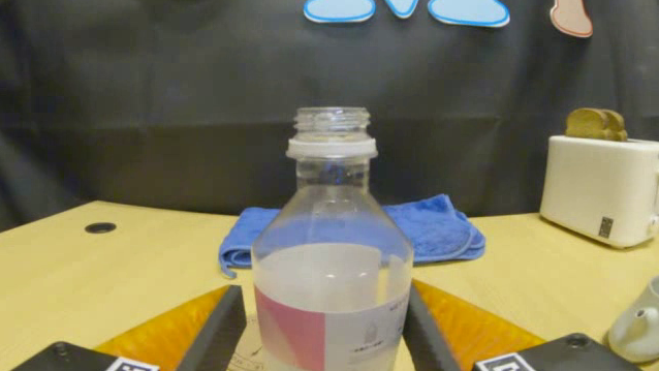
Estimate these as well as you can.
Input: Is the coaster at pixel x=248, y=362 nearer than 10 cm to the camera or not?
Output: no
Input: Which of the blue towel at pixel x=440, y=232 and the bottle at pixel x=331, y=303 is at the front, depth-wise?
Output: the bottle
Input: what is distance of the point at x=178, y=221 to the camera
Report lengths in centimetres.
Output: about 56.1 cm
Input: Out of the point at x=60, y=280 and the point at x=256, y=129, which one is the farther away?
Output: the point at x=256, y=129
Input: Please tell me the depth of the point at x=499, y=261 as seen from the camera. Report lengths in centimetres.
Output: about 39.3 cm
